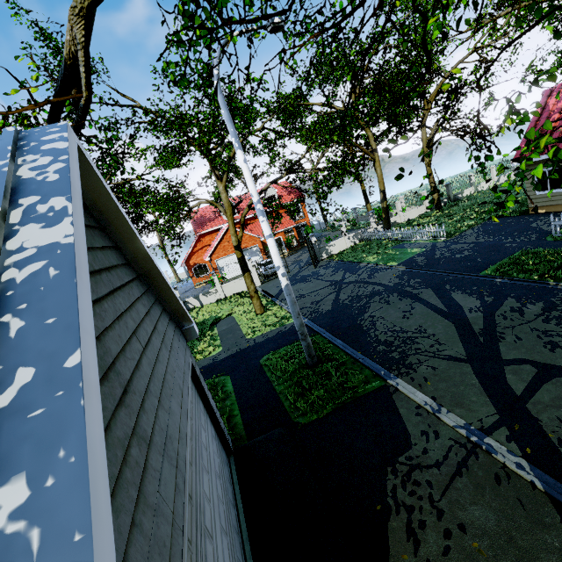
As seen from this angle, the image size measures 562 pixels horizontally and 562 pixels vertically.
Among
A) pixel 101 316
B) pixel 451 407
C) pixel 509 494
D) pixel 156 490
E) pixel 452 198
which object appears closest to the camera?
pixel 156 490

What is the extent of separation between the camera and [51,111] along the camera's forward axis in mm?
4480

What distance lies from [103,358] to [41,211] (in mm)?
1156

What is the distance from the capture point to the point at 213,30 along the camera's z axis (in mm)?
2572

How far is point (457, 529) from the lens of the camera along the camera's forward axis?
4.14 m

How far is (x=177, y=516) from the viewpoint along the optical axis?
2.32 m

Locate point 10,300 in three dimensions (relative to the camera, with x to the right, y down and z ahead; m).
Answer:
(-1.47, 0.11, 1.53)

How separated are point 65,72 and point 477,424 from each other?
30.7 ft

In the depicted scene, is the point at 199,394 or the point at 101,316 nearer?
the point at 101,316

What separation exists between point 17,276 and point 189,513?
2837mm

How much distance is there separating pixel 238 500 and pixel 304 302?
11.7m

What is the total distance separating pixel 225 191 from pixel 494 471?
49.9ft

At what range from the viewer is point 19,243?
1783 mm

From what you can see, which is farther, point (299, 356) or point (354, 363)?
point (299, 356)

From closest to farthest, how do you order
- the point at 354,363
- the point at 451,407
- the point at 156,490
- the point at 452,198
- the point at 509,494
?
the point at 156,490, the point at 509,494, the point at 451,407, the point at 354,363, the point at 452,198

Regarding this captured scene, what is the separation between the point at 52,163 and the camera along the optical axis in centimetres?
232

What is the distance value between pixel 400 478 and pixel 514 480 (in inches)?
67.9

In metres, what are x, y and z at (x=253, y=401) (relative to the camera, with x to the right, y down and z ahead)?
(-0.86, 3.74, 8.70)

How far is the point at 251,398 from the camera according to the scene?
890 cm

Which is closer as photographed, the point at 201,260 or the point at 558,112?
the point at 558,112

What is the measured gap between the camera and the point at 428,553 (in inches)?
156

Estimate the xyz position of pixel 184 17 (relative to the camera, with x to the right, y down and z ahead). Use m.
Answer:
(-1.28, -3.52, 3.75)

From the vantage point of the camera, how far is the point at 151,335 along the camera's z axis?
3.83 meters
